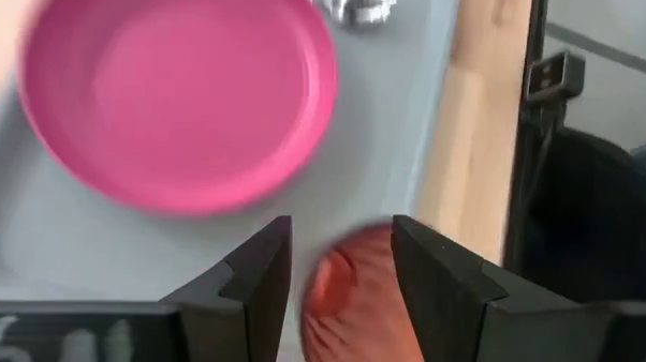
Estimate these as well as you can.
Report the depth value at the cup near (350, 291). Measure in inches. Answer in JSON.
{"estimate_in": 11.3}
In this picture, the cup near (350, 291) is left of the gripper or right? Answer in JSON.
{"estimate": "right"}
